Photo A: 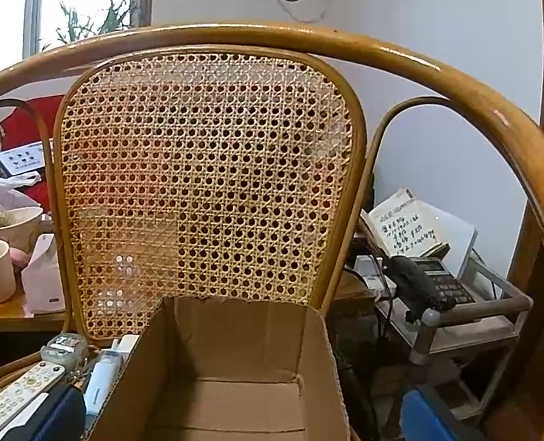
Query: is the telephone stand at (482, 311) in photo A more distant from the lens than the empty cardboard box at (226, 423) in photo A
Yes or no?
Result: Yes.
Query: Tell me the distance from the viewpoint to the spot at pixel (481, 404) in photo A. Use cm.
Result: 76.9
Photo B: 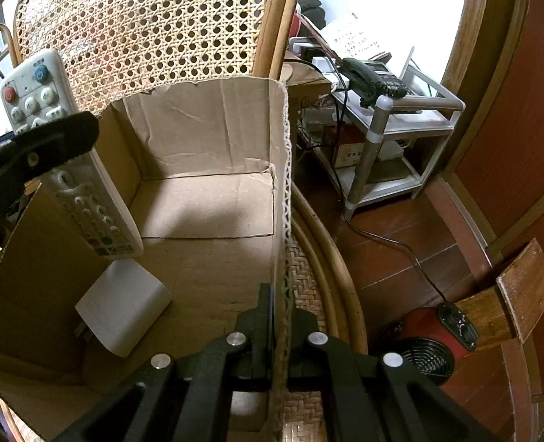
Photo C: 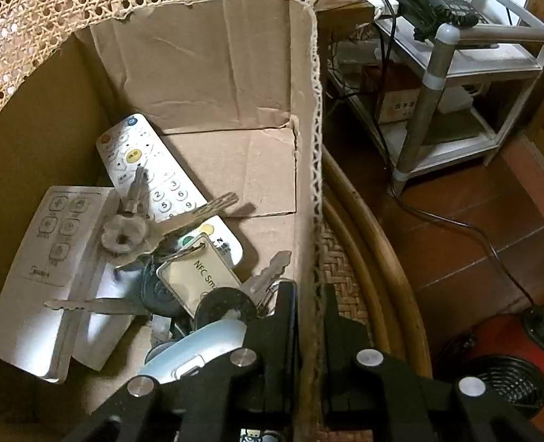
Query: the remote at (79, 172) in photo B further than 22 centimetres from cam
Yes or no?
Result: No.
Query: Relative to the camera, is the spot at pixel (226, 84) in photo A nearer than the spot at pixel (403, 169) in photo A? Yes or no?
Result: Yes.
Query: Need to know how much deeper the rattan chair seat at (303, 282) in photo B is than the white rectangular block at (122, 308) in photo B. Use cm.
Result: 5.2
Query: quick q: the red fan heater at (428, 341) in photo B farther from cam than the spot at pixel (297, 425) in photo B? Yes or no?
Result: Yes.
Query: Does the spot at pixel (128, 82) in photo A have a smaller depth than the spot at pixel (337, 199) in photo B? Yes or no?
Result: Yes.
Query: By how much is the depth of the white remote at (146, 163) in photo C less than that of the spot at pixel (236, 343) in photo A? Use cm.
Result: 17.8
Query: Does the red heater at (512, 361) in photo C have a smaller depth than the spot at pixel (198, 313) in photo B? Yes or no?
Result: No.
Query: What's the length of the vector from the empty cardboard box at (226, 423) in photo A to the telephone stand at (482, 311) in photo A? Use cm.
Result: 54.3
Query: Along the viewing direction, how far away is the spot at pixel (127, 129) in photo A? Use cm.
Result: 41.5
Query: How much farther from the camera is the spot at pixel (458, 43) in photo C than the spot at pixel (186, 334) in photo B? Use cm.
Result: 21.1
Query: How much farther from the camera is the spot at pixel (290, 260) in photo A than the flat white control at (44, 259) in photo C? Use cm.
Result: 26.7
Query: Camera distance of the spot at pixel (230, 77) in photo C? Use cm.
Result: 19.8
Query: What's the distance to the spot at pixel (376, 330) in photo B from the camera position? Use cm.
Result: 55.0
